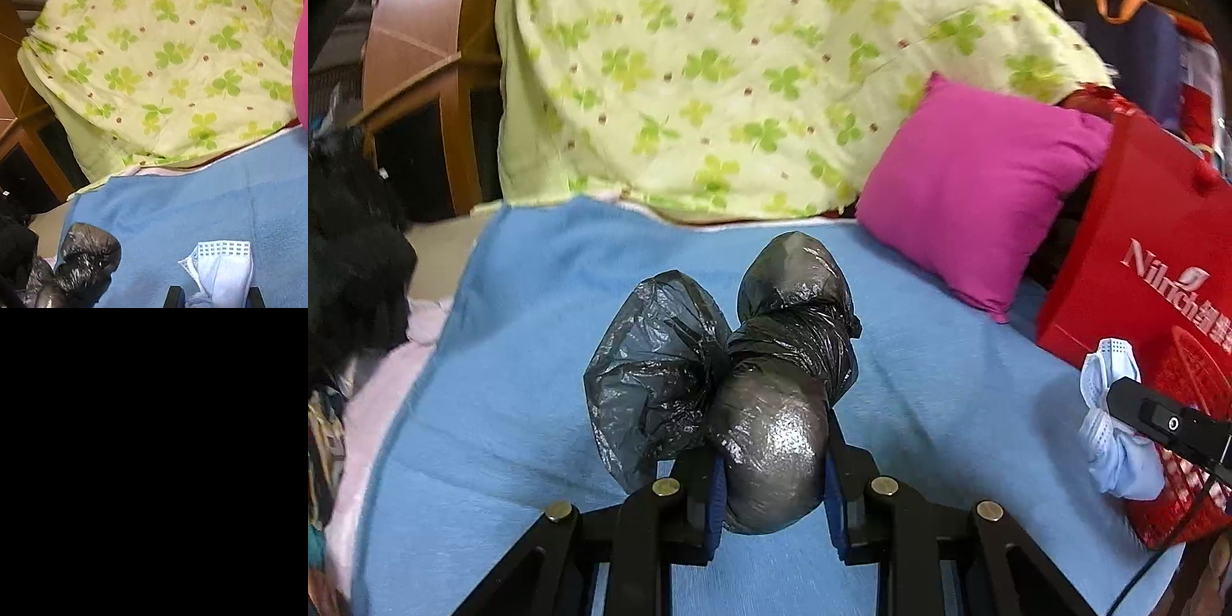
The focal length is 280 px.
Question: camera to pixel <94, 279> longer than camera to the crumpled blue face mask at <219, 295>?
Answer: yep

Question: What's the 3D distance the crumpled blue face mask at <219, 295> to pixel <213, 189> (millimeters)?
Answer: approx. 446 mm

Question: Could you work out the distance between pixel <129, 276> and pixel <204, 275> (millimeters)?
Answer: approx. 355 mm

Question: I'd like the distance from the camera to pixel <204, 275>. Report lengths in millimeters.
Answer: approx. 118 mm

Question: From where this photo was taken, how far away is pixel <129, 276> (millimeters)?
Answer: approx. 432 mm

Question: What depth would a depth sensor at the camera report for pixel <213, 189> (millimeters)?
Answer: approx. 543 mm

